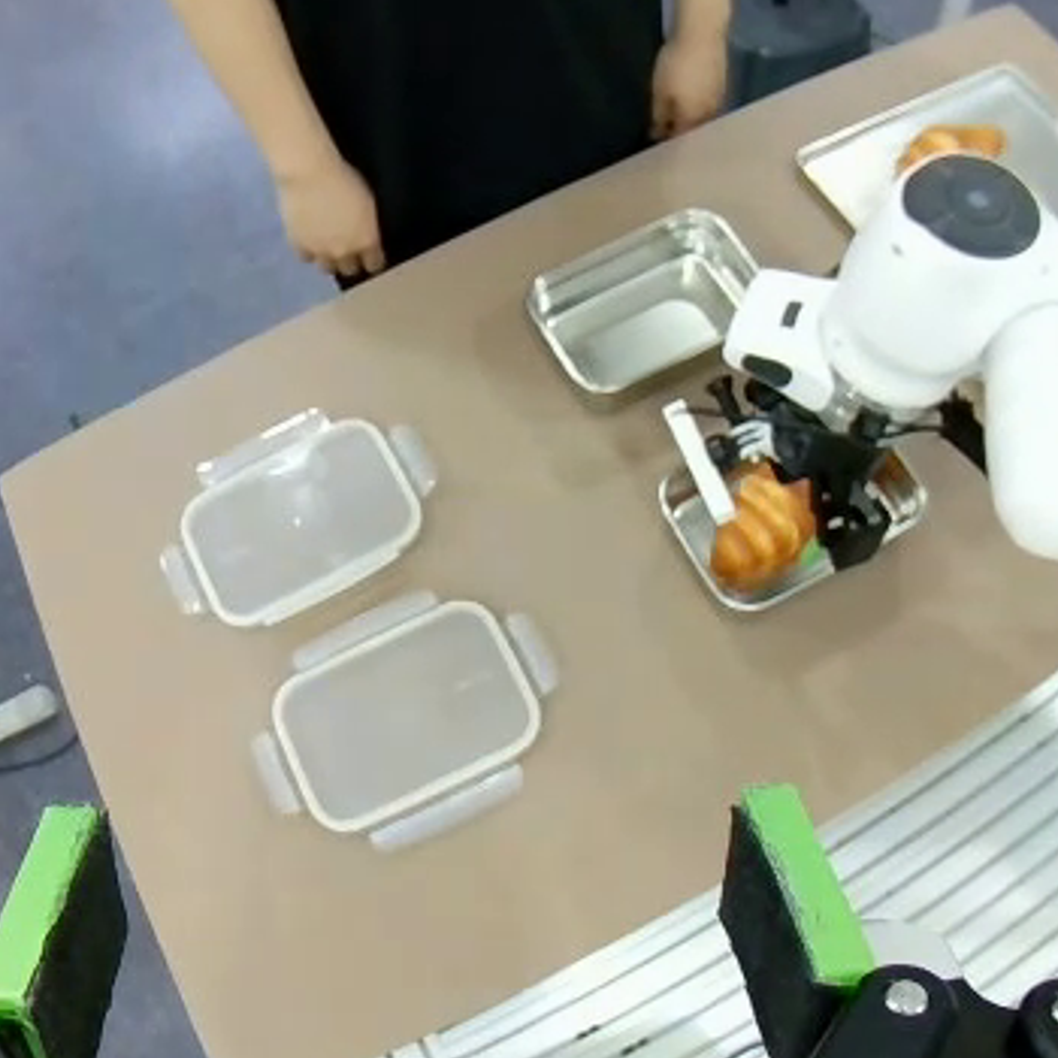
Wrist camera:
Q: From this photo, how wide is the metal tray at (645, 306) (cm)?
A: About 11.6 centimeters.
Q: Tell me the distance from the camera to the metal tray at (645, 306). In cm, please.
A: About 92.9 centimeters.
Q: wondering how long the metal tray at (645, 306) is
In cm, please.
A: About 18.8 centimeters.
